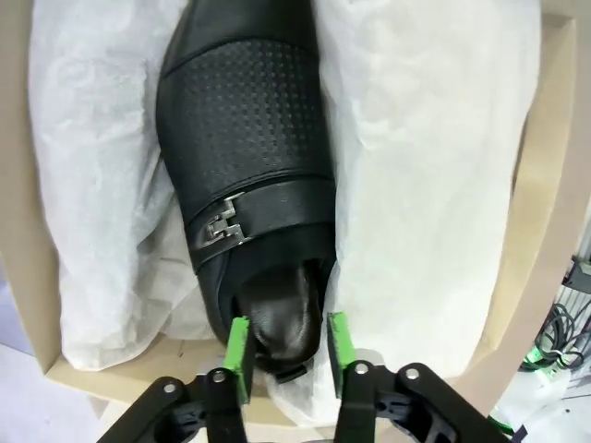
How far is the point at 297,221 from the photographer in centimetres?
17.1

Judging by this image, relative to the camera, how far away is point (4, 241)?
153 millimetres

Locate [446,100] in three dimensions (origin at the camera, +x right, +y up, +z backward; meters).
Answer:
(0.077, 0.066, -0.151)

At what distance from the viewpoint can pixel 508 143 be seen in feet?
0.637

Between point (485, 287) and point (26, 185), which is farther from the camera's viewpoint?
point (485, 287)

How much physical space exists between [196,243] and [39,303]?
139 mm

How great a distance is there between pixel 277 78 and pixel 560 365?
698 millimetres

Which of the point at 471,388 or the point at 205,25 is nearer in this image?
the point at 205,25

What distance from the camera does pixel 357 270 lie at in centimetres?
16.6

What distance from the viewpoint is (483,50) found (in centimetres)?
15.7

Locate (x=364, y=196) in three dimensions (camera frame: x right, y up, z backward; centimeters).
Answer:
(3.0, 1.4, -14.4)

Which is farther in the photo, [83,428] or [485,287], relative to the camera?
[83,428]

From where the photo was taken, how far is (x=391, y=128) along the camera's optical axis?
138 mm

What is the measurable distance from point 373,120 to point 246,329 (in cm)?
9.9

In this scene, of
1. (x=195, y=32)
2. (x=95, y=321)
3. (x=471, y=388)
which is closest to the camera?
(x=195, y=32)

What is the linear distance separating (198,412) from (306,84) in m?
0.159

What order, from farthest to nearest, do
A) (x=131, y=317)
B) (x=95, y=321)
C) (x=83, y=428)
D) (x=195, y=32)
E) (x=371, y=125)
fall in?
(x=83, y=428), (x=131, y=317), (x=95, y=321), (x=195, y=32), (x=371, y=125)

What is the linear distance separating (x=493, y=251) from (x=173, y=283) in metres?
0.270

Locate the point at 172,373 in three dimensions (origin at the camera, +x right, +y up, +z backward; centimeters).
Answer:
(-10.3, -12.1, -25.2)

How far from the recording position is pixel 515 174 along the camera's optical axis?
10.38 inches

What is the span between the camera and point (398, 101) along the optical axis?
135 millimetres

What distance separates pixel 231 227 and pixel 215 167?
1.30 inches

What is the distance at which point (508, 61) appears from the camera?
171 mm
